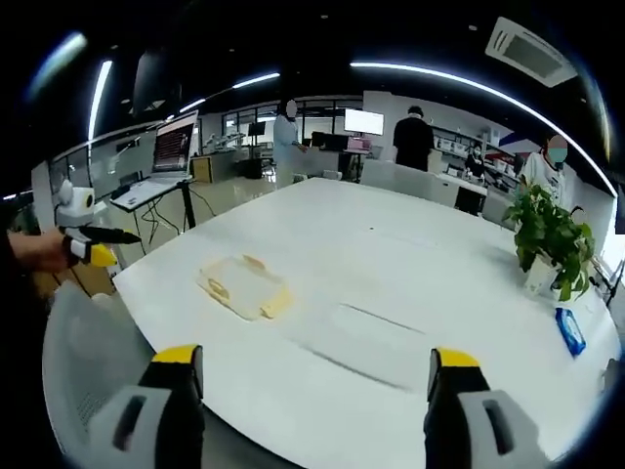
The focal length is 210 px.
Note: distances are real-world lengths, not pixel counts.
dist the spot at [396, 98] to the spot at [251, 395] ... 5571 millimetres.
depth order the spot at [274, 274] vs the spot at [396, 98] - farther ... The spot at [396, 98].
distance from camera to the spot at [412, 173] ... 1032 millimetres.
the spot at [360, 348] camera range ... 269 millimetres.
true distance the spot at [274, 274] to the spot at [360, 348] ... 224 millimetres.
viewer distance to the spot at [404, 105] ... 3641 millimetres.
